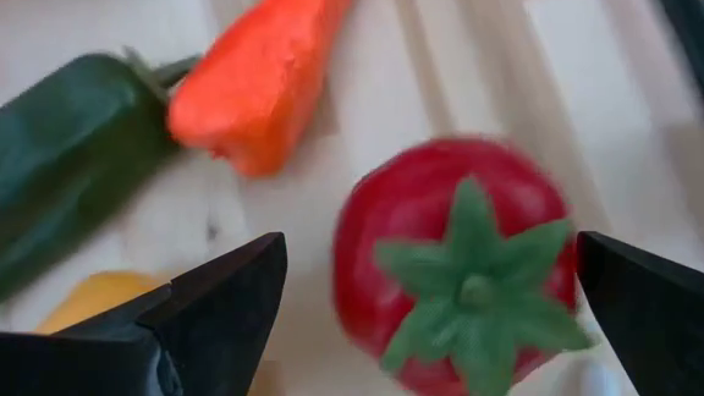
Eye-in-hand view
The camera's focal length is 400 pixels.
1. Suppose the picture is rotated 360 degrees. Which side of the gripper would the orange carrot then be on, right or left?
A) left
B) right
A
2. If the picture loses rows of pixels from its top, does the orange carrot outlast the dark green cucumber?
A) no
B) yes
A
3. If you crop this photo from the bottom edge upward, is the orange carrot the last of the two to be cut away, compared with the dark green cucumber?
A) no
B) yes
B
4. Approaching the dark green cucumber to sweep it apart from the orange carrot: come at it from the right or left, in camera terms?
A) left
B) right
B
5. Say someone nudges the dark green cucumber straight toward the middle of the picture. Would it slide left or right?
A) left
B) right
B
